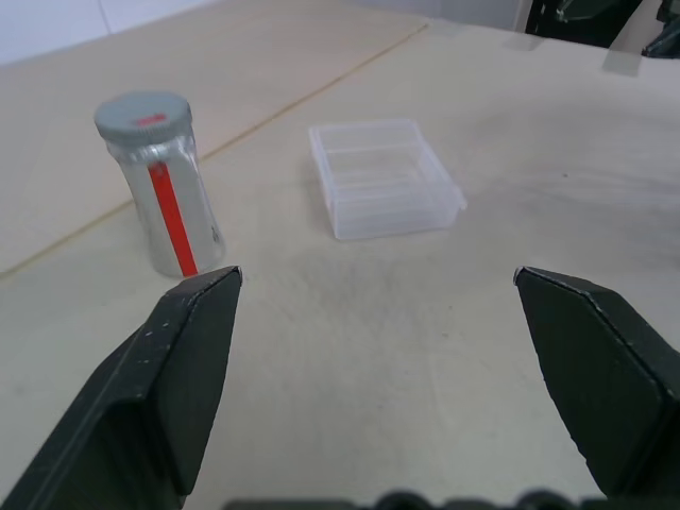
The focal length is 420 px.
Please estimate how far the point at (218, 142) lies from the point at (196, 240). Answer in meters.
0.152m

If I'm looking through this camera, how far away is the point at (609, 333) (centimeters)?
6.9cm

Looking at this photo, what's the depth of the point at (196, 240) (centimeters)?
26.3cm

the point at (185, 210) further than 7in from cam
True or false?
true

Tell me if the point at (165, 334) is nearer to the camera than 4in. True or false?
true

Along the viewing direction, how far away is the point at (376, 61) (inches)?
21.1in

